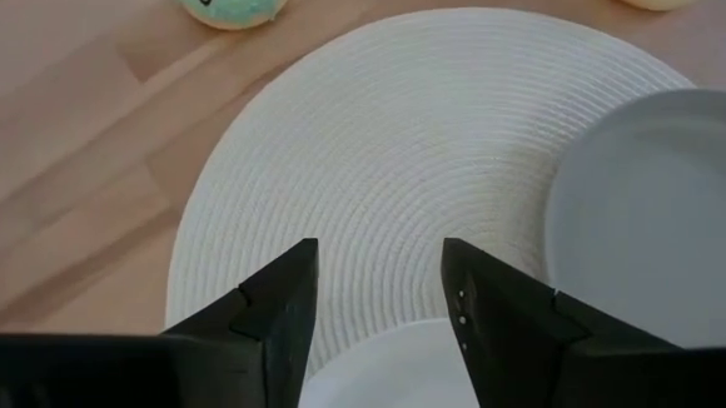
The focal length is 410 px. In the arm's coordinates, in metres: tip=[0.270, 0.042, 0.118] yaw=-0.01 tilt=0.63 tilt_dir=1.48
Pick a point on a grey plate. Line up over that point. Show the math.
Grey plate: pixel (637, 202)
Going straight down, the gripper lands at: (337, 280)
Offset right in the image ≈ 0.180 m
Offset up in the image ≈ 0.046 m
Image right, in the arm's axes = (cos(yaw), sin(yaw)) = (cos(-0.01), sin(-0.01)) = (1.000, -0.010)
Image up, in the arm's axes = (-sin(yaw), cos(yaw)) = (0.010, 1.000)
Move = offset right * image right + offset up * image up = 0.180 * (1.000, -0.010) + 0.046 * (0.010, 1.000) = (0.180, 0.044) m
Goal = tip + move = (0.270, 0.042) + (0.180, 0.044) = (0.450, 0.086) m
Distance to move = sqrt(0.180^2 + 0.044^2) = 0.185 m
Lined up before moving (within 0.02 m)? 0.185 >= 0.02, so no
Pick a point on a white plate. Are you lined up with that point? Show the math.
White plate: pixel (401, 371)
Going straight down, the gripper lands at: (337, 280)
Offset right in the image ≈ 0.033 m
Offset up in the image ≈ -0.047 m
Image right, in the arm's axes = (cos(yaw), sin(yaw)) = (cos(-0.01), sin(-0.01)) = (1.000, -0.010)
Image up, in the arm's axes = (-sin(yaw), cos(yaw)) = (0.010, 1.000)
Move = offset right * image right + offset up * image up = 0.033 * (1.000, -0.010) + (-0.047) * (0.010, 1.000) = (0.033, -0.047) m
Goal = tip + move = (0.270, 0.042) + (0.033, -0.047) = (0.303, -0.005) m
Distance to move = sqrt(0.033^2 + (-0.047)^2) = 0.057 m
Lined up (within 0.02 m)? 0.057 >= 0.02, so no
